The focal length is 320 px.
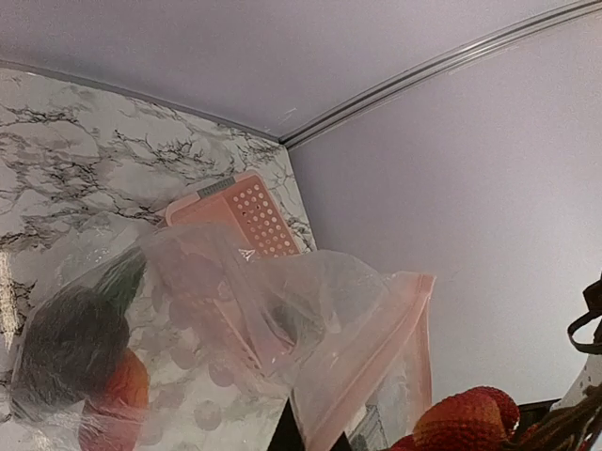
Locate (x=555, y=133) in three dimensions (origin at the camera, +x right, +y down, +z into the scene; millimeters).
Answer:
(525, -208, 507)

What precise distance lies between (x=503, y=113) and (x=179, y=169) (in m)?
0.653

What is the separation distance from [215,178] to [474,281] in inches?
21.93

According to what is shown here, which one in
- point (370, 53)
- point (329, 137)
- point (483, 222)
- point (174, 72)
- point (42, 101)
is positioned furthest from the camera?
point (329, 137)

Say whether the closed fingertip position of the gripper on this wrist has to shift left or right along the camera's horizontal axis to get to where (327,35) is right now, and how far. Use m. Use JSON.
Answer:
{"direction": "right", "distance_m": 0.034}

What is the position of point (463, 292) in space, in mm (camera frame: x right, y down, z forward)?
(336, 130, 619)

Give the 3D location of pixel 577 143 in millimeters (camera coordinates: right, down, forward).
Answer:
(569, -187, 483)

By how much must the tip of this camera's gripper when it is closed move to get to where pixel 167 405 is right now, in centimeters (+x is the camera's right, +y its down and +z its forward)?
(-16.4, 15.0, 21.6)

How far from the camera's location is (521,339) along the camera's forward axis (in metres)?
0.550

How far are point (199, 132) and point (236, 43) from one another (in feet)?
0.574

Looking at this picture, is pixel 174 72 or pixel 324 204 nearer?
pixel 174 72

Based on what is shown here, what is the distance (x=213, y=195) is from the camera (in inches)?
16.07

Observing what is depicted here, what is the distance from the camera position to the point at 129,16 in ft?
0.980

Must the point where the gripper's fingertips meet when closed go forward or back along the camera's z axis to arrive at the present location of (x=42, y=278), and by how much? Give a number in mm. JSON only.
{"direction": "forward", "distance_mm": 154}

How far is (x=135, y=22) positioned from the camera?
1.026ft

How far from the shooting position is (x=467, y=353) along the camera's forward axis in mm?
610

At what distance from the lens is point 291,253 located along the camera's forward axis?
52.6 cm

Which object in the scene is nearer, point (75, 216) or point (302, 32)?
point (75, 216)

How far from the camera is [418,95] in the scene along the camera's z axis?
0.657 meters

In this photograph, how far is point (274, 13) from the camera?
389 millimetres

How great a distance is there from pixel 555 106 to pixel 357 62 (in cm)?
44.3

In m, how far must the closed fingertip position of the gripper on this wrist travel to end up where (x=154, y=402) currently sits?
0.306

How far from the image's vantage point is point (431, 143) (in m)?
0.648

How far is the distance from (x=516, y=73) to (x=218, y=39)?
0.618 m

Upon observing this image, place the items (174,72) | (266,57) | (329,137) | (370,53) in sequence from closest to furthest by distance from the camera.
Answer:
(174,72)
(266,57)
(370,53)
(329,137)

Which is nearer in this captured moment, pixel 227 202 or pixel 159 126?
pixel 159 126

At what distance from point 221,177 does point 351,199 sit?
32.4cm
